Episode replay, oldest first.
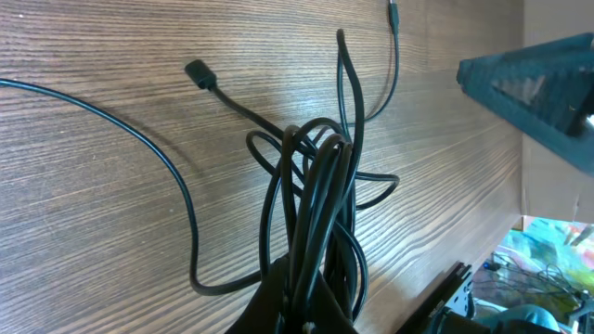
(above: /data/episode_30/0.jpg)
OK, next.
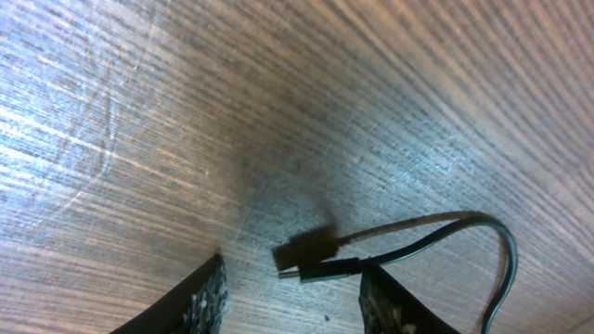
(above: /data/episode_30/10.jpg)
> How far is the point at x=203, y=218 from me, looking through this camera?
approximately 0.088 metres
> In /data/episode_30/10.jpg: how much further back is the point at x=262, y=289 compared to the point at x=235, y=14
approximately 0.042 metres
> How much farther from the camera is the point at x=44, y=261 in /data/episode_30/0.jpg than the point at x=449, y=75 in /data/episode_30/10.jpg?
0.084 metres
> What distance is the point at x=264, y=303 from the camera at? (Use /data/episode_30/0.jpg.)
approximately 0.065 metres
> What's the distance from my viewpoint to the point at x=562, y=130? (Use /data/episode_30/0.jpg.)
approximately 0.155 metres
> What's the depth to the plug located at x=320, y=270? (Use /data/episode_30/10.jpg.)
approximately 0.103 metres
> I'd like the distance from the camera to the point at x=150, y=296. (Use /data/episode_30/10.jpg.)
approximately 0.097 metres
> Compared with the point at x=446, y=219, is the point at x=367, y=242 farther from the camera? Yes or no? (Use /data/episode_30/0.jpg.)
no
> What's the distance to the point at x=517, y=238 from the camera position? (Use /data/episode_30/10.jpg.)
approximately 0.126 metres
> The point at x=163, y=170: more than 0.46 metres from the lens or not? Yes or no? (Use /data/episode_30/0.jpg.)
no
